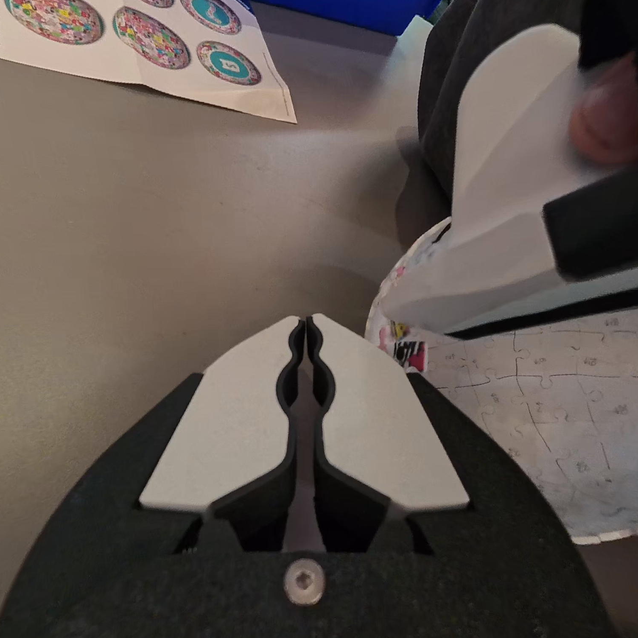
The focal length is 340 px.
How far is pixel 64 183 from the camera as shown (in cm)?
16.0

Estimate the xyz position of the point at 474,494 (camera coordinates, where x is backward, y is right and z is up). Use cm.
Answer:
(-6.3, 2.9, -3.3)

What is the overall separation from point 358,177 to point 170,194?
146mm

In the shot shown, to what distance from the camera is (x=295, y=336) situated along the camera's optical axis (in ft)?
0.373

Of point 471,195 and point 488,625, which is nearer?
point 488,625

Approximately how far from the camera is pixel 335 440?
74 mm

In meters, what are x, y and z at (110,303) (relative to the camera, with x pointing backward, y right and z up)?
(-0.145, -0.090, 0.006)

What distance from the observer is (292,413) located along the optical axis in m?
0.161

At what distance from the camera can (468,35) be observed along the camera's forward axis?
0.213m

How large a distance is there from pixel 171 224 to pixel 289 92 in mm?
171

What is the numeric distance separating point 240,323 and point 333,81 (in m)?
0.261

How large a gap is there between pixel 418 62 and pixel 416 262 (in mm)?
416

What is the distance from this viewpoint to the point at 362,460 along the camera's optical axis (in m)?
0.069

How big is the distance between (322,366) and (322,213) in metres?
0.161

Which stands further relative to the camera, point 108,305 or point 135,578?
point 108,305

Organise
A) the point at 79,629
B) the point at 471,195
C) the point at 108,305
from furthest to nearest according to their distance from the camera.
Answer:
the point at 108,305
the point at 471,195
the point at 79,629

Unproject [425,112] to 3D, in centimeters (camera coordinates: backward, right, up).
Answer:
(-28.6, 8.3, 16.1)

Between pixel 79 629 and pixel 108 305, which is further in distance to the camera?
pixel 108 305

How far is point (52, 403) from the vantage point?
0.120 metres

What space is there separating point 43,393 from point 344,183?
0.223 m

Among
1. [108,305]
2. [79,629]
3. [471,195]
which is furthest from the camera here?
[108,305]

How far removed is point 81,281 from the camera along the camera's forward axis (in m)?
0.144

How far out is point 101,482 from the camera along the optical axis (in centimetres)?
6.3
